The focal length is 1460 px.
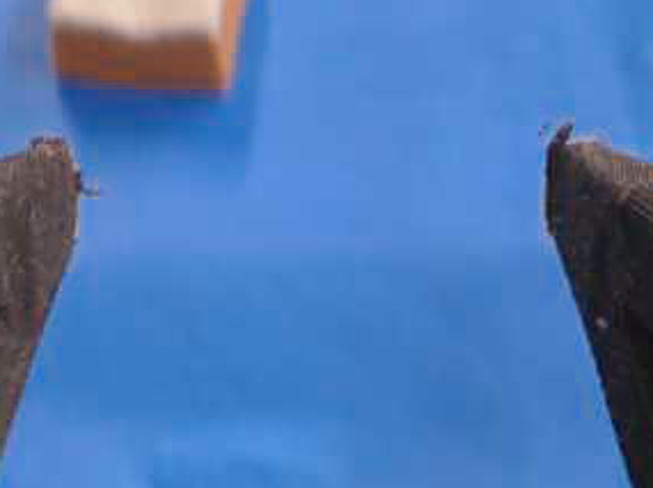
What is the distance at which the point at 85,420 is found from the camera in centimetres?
39.6

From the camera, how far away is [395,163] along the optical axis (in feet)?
1.474

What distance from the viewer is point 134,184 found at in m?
0.446

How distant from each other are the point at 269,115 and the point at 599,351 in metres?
0.318

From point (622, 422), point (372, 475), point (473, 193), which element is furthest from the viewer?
point (473, 193)

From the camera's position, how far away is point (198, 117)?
0.461 meters

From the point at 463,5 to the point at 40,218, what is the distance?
1.164 feet

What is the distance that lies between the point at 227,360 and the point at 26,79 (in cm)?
12.7

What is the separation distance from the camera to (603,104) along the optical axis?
0.461 m

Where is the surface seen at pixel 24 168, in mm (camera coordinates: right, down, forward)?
(-31, -8, 148)

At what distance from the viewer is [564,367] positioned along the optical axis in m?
0.405

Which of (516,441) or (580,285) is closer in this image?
(580,285)

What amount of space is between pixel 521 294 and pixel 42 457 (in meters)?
0.140

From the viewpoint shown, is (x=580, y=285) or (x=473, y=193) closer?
(x=580, y=285)

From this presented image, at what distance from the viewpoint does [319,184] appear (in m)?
0.445

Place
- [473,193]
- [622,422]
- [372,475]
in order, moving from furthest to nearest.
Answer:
[473,193], [372,475], [622,422]

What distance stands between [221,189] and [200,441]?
3.41 inches

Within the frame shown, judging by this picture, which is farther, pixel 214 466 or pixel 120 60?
pixel 120 60

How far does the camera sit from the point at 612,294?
145 millimetres

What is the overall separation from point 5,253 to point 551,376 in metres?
0.280

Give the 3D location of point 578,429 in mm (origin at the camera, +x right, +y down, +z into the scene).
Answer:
(67, 49, 393)

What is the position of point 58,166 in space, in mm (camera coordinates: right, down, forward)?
(-29, -8, 158)

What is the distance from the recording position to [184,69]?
1.494 ft
